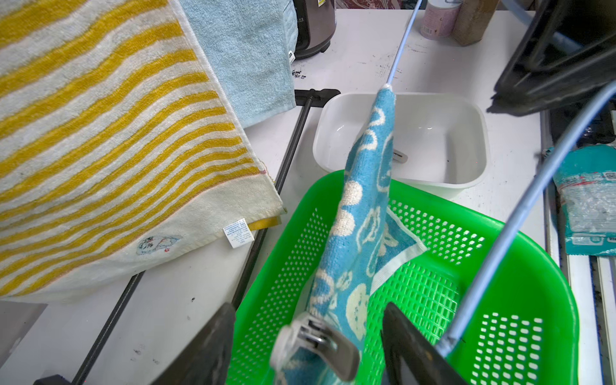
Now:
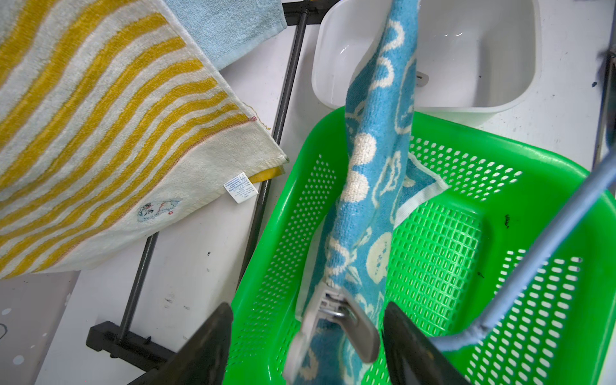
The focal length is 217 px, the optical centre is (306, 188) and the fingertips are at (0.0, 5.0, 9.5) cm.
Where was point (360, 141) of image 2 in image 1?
[349, 186]
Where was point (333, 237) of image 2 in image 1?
[320, 268]
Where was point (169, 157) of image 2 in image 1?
[184, 196]
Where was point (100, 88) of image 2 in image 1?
[152, 134]
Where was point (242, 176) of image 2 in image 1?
[242, 222]
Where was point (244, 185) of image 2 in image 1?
[242, 231]
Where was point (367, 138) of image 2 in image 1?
[355, 184]
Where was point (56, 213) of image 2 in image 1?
[71, 233]
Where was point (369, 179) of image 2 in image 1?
[355, 218]
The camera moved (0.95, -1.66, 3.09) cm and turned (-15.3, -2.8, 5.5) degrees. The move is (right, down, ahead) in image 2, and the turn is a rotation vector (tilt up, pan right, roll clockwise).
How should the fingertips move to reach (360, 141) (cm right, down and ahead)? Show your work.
Match in image 1: (349, 186)
Lens distortion: small, but non-square pixels can throw off triangulation
Estimated depth ≈ 11.0 cm
Right of the camera ≈ 2.7 cm
Down from the camera ≈ -2.2 cm
Offset = (right, down, depth) - fingertips = (2.7, -2.2, 11.0) - (0.0, 5.0, 9.5) = (2.7, -7.2, 1.5) cm
Between the fingers? no
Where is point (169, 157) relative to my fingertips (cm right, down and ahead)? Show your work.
Match in image 1: (184, 196)
Lens distortion: small
With the camera's turn undone = (184, 196) rotated by (15.3, 2.8, -5.5) degrees = (194, 149)
Parallax in x = 194 - 169 = 25 px
Pixels from centre = 194 - 306 = -112 px
Depth = (focal length * move right - pixels from centre * move ahead) / parallax = (217 * 0.95 - (-112) * 3.09) / 25 = (206.15 - (-346.08)) / 25 = 552.23 / 25 = 22.1 cm
Right of the camera ≈ -14.0 cm
Down from the camera ≈ -3.0 cm
Offset = (right, down, depth) - fingertips = (-14.0, -3.0, 22.1) - (0.0, 5.0, 9.5) = (-14.0, -8.0, 12.6) cm
Between the fingers? no
